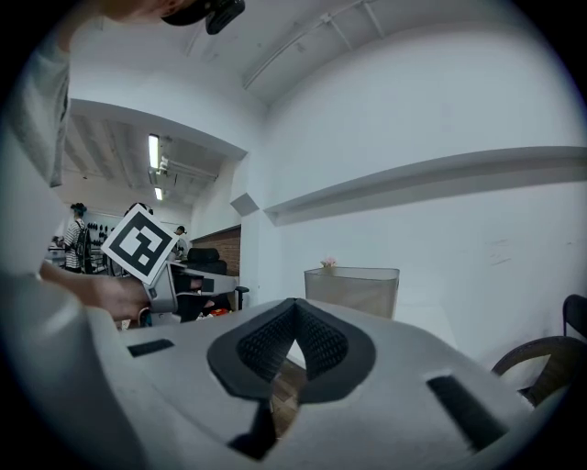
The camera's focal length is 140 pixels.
the container at [351, 288] range from camera = 42 cm
camera depth of the spot at [383, 244] = 72 cm
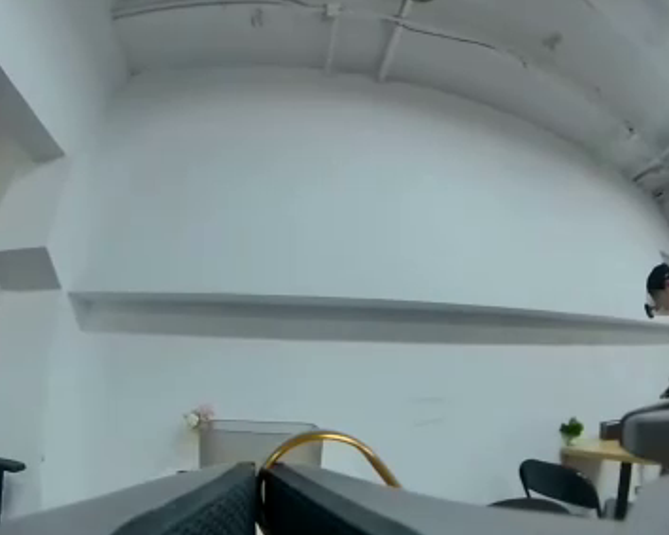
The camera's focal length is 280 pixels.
the spot at [388, 375] range from camera = 123 cm
camera depth of the spot at [378, 337] = 128 cm
